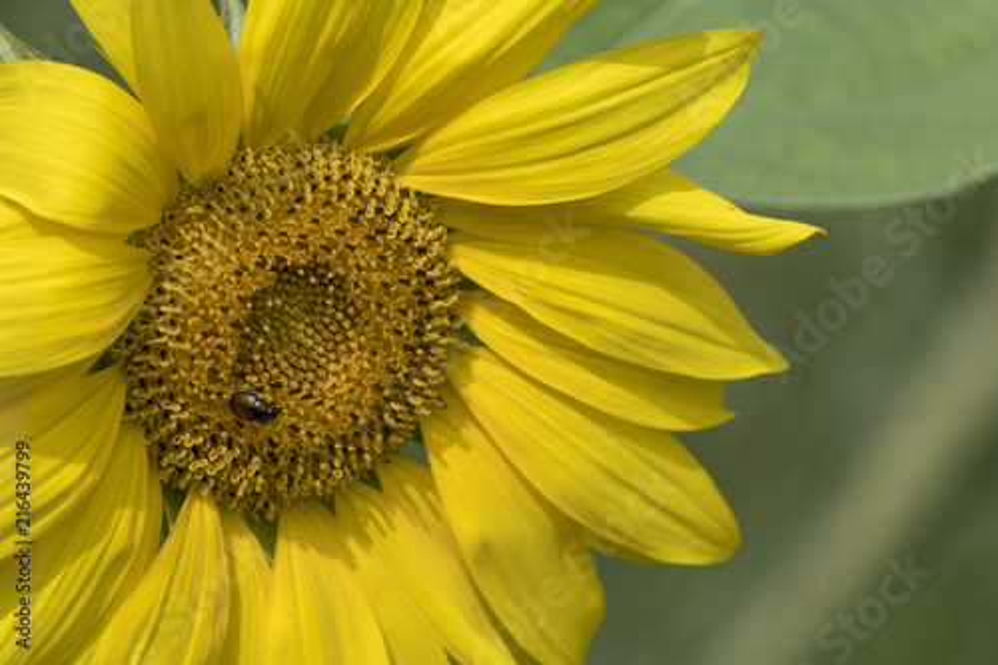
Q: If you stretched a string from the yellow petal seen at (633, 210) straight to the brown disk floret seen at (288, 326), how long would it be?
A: Best guess: 57 millimeters.
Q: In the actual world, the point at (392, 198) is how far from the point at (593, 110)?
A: Just about 35 millimeters.
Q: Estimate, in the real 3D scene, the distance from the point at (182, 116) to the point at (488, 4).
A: It comes to 45 millimeters.
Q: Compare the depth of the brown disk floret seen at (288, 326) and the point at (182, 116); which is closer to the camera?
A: The closer one is the point at (182, 116).
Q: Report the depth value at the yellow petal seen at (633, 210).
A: About 263 millimeters.
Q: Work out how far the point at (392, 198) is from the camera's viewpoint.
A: Its depth is about 274 millimeters.
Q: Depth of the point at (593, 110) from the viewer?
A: Close to 258 millimeters.
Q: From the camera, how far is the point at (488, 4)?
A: About 255 millimeters.
